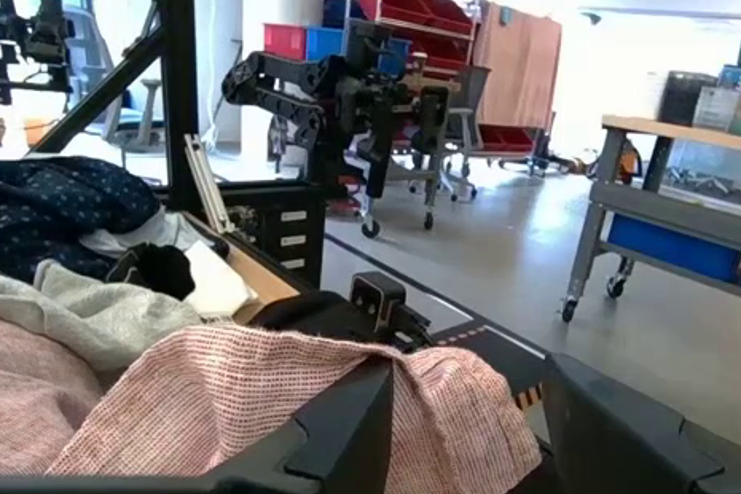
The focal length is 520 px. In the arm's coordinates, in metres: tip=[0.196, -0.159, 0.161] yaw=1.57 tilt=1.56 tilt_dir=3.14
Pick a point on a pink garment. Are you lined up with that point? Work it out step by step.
Pink garment: pixel (217, 384)
Where the gripper would land, going straight down: (447, 467)
Offset right in the image ≈ -0.049 m
Offset up in the image ≈ -0.009 m (measured in the arm's xy plane; from this camera angle, the point appears above the landing spot)
Image right, in the arm's axes = (cos(yaw), sin(yaw)) = (cos(1.57), sin(1.57)) = (0.001, 1.000)
Image up, in the arm's axes = (-sin(yaw), cos(yaw)) = (-1.000, 0.001)
Move = offset right × image right + offset up × image up = -0.049 × (0.001, 1.000) + (-0.009) × (-1.000, 0.001) = (0.009, -0.049) m
New position = tip + move = (0.196, -0.159) + (0.009, -0.049) = (0.205, -0.208) m
Distance to move = √(0.009² + (-0.049)²) = 0.050 m
Lined up (within 0.02 m)? 0.050 ≥ 0.02, so no
